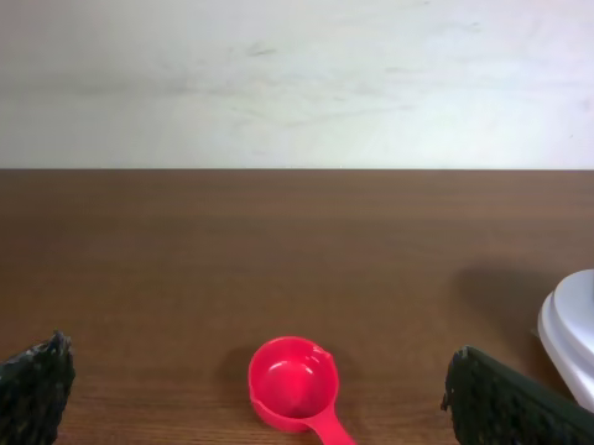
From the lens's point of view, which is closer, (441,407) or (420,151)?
(441,407)

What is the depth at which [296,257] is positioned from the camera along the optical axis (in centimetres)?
42.3

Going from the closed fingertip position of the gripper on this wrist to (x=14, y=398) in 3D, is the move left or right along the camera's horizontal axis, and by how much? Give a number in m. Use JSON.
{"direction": "left", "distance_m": 0.044}

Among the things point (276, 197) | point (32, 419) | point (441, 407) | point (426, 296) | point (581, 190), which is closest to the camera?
point (32, 419)

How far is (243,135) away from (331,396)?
42.7 cm

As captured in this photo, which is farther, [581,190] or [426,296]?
[581,190]

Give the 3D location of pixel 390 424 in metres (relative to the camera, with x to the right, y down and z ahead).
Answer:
(0.060, 0.132, 0.265)

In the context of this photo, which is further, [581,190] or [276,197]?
[581,190]

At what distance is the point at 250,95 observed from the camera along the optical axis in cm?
56.7

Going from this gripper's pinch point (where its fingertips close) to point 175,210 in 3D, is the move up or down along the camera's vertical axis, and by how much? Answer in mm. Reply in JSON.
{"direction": "up", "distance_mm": 49}

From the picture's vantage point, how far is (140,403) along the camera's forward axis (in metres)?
0.269

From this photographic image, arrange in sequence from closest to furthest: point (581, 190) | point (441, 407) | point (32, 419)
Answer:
point (32, 419) < point (441, 407) < point (581, 190)

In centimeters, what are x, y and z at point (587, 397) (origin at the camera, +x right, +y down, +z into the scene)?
(18.3, 11.1, 26.6)

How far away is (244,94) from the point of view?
0.565 metres

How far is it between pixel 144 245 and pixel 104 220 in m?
0.087

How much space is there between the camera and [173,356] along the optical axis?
0.304 meters

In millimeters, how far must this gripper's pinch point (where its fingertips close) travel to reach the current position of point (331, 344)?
238

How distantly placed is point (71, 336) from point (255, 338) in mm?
153

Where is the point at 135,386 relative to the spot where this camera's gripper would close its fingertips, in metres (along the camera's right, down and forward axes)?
(-0.108, 0.084, 0.185)

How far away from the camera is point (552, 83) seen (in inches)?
22.55

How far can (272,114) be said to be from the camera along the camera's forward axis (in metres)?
0.581

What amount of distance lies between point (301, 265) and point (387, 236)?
0.369 feet

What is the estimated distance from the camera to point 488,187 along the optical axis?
0.578 meters

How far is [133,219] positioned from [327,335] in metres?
0.288

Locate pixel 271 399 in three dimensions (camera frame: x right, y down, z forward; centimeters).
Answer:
(-1.7, 11.8, 26.7)

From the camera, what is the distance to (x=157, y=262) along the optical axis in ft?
1.337

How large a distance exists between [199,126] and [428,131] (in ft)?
1.101
